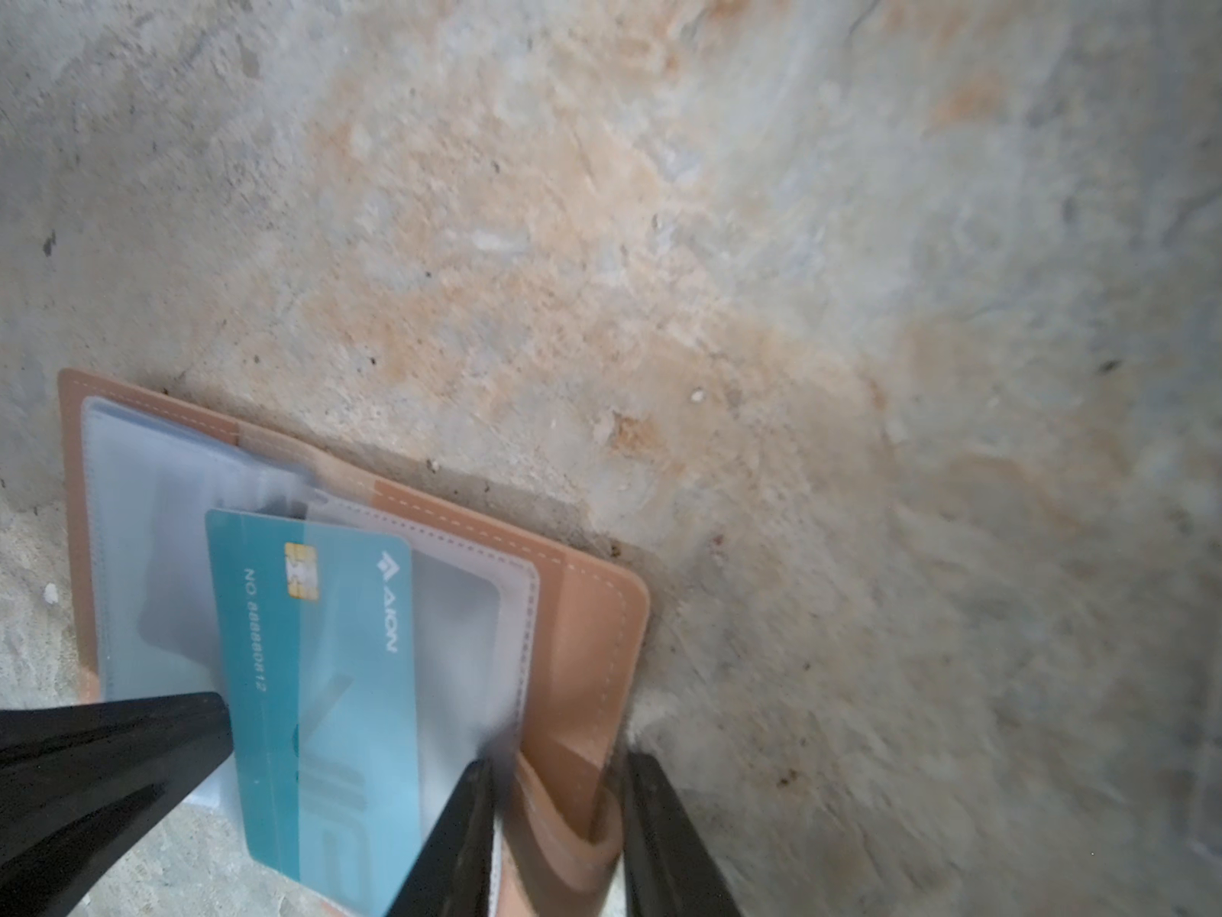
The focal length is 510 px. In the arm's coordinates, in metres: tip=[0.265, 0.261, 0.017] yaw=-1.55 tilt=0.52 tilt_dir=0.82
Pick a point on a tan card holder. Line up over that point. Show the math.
Tan card holder: pixel (565, 829)
Spot straight below the gripper: (570, 770)
Offset right in the image: about 0.001 m
Offset up in the image: about -0.009 m
Image right, in the arm's axes = (cos(yaw), sin(yaw)) = (cos(-1.55), sin(-1.55)) = (0.021, -1.000)
Image up, in the arm's axes = (-sin(yaw), cos(yaw)) = (1.000, 0.021)
Move = offset right * image right + offset up * image up = 0.001 * (0.021, -1.000) + (-0.009) * (1.000, 0.021) = (-0.009, -0.001) m
Target = tip + move = (0.265, 0.261) + (-0.009, -0.001) = (0.256, 0.260) m
Distance to move = sqrt((-0.009)^2 + (-0.001)^2) = 0.009 m
Lined up already (within 0.02 m)? 0.009 < 0.02, so yes
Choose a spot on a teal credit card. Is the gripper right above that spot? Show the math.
Teal credit card: pixel (311, 584)
Spot straight below the gripper: (570, 770)
Offset right in the image: about -0.059 m
Offset up in the image: about 0.028 m
Image right, in the arm's axes = (cos(yaw), sin(yaw)) = (cos(-1.55), sin(-1.55)) = (0.021, -1.000)
Image up, in the arm's axes = (-sin(yaw), cos(yaw)) = (1.000, 0.021)
Move = offset right * image right + offset up * image up = -0.059 * (0.021, -1.000) + 0.028 * (1.000, 0.021) = (0.027, 0.060) m
Target = tip + move = (0.265, 0.261) + (0.027, 0.060) = (0.292, 0.321) m
Distance to move = sqrt(0.027^2 + 0.060^2) = 0.066 m
Lined up (within 0.02 m)? 0.066 >= 0.02, so no
